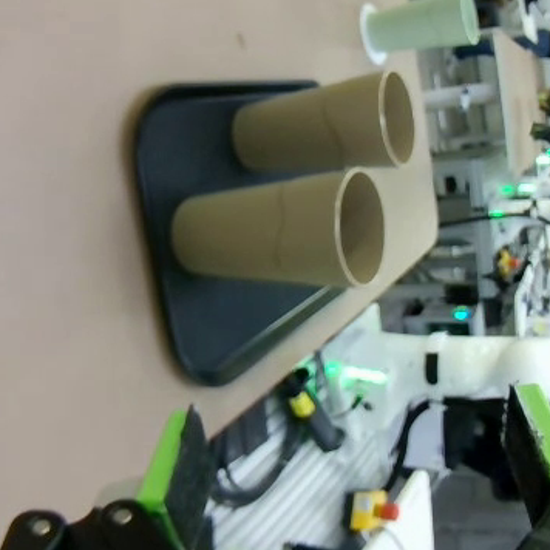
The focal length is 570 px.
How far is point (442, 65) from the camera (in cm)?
377.1
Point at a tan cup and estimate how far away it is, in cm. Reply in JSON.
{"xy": [308, 229], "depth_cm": 37.2}
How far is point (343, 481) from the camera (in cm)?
100.0
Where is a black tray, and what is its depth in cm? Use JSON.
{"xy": [226, 322], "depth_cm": 50.6}
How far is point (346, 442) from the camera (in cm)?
96.9
